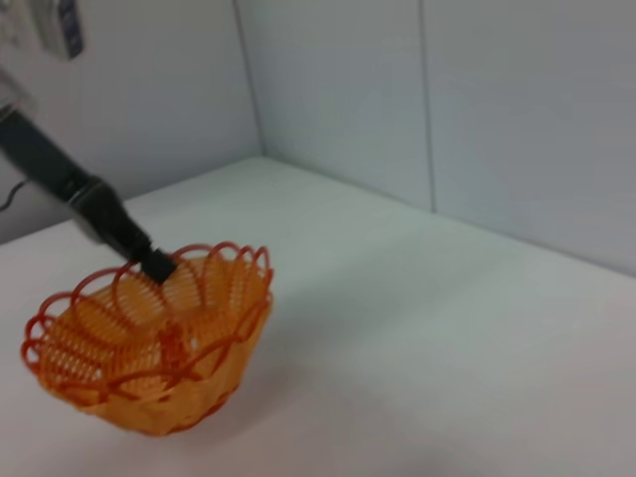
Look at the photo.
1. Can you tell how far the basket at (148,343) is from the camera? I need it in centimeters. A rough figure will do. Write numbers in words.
Forty-three centimetres.
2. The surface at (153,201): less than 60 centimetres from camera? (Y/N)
N.
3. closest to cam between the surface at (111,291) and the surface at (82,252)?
The surface at (111,291).
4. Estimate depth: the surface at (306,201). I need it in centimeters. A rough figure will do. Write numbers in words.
Seventy-three centimetres.
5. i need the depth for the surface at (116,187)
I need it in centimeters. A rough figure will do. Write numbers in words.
Eighty-six centimetres.
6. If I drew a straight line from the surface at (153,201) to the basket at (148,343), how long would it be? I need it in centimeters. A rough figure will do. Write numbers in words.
Forty-four centimetres.
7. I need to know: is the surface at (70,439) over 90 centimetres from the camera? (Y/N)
N.
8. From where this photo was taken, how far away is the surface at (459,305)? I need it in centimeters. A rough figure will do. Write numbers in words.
Forty-seven centimetres.
